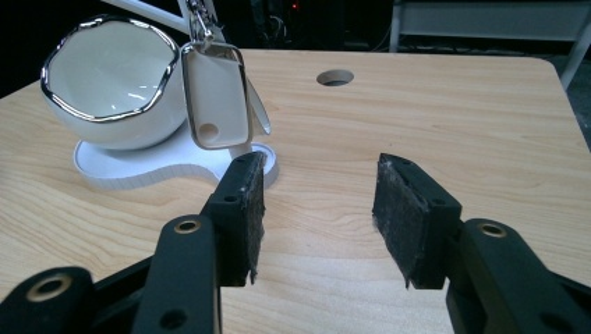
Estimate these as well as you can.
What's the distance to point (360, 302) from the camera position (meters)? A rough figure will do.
about 0.19 m

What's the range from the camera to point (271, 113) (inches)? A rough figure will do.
about 14 in

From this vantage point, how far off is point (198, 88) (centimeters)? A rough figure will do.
about 18 cm

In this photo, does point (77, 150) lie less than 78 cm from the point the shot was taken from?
yes

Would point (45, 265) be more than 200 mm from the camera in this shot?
yes

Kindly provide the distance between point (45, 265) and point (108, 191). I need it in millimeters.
about 80 mm

